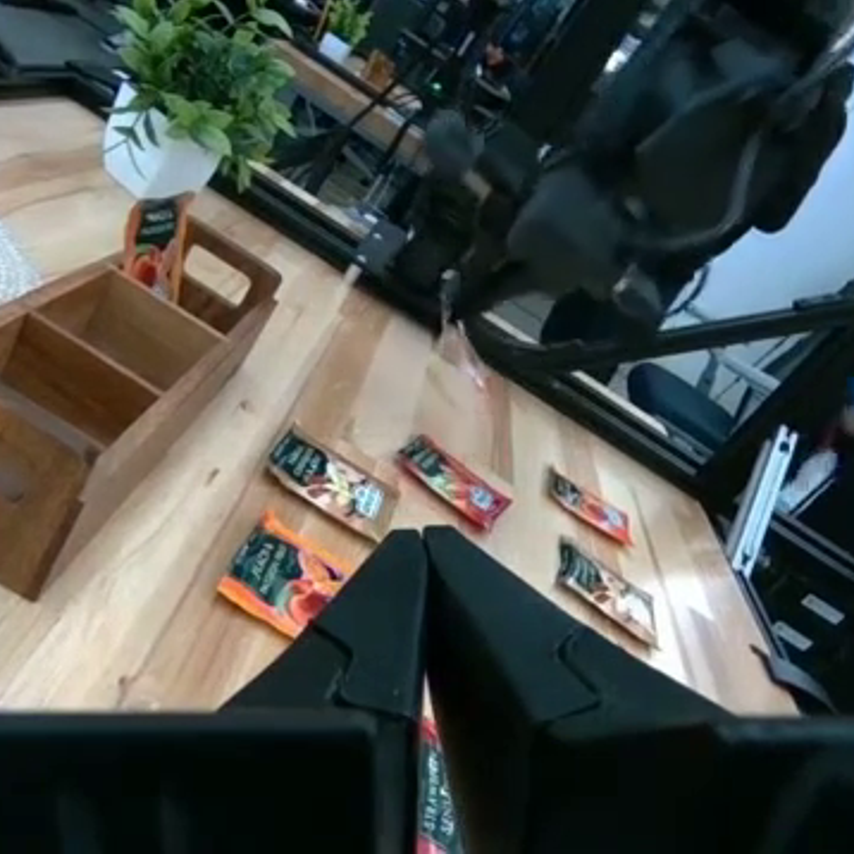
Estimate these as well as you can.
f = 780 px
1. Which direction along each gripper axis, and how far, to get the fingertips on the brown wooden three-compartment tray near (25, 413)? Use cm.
left 11.3 cm, then down 2.1 cm, then forward 13.1 cm
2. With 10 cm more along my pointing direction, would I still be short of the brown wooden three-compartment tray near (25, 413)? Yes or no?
yes
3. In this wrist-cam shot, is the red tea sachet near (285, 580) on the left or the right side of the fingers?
left
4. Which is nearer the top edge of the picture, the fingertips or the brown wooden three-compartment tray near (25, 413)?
the brown wooden three-compartment tray near (25, 413)
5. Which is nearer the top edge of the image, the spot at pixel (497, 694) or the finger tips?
the finger tips
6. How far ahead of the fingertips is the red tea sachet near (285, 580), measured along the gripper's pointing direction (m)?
about 0.203 m
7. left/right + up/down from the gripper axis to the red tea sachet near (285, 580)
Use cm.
left 4.2 cm, then down 12.3 cm
